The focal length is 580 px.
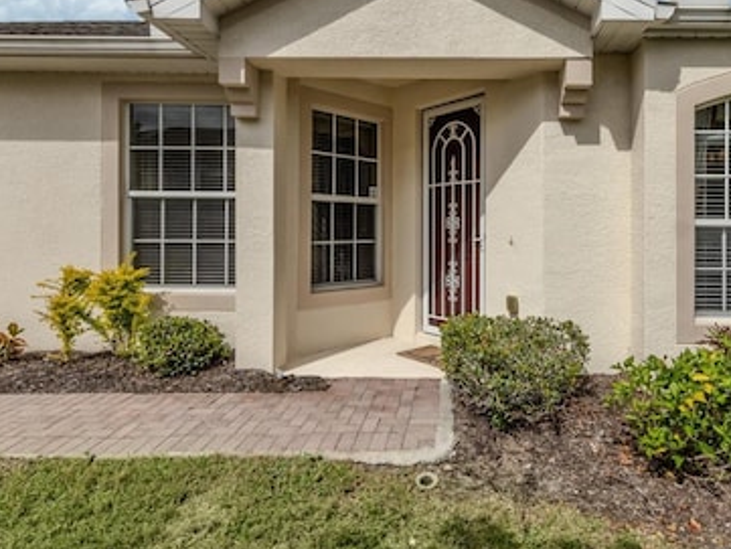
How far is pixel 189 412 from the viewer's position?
6.35 m

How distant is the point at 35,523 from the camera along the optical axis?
443cm

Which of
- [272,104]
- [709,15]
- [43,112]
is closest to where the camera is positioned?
[709,15]

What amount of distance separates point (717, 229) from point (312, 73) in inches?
204

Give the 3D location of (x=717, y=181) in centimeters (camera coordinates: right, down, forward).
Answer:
(412, -108, 626)

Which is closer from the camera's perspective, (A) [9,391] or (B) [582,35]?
(B) [582,35]

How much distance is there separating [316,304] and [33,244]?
3.89 meters

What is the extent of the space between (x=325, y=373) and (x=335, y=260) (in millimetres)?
1818

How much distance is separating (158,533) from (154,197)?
5375mm

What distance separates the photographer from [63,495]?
4734 mm

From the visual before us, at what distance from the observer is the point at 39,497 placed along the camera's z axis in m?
4.73

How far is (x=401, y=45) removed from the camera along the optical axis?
6319 millimetres

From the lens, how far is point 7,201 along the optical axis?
8.60 metres

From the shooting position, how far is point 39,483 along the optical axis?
4909mm

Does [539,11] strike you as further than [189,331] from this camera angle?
No

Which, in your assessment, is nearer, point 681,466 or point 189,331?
point 681,466

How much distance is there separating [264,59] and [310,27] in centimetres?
65

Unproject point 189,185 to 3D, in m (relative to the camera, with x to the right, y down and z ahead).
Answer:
(-2.40, -1.28, 8.51)

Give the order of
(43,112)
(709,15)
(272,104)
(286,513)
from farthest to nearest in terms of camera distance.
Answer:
(43,112)
(272,104)
(709,15)
(286,513)

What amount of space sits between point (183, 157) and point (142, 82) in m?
1.11

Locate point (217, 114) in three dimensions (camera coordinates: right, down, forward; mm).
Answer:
(-2015, -2259, 8338)

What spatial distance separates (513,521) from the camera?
4067 millimetres

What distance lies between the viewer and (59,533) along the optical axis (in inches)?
169
